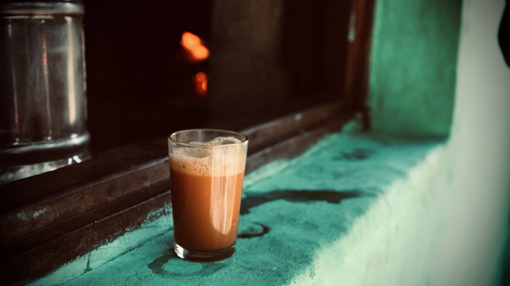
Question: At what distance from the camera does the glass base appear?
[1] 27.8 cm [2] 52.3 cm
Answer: [2] 52.3 cm

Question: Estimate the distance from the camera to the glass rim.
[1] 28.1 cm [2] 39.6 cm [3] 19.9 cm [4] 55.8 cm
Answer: [4] 55.8 cm

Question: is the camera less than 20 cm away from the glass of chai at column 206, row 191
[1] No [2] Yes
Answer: [1] No

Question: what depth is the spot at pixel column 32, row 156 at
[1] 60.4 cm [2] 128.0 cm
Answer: [1] 60.4 cm

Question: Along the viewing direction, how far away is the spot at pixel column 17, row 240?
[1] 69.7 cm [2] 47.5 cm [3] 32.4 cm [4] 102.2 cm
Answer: [2] 47.5 cm

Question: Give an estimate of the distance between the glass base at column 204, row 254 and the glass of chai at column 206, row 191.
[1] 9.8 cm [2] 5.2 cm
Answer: [2] 5.2 cm

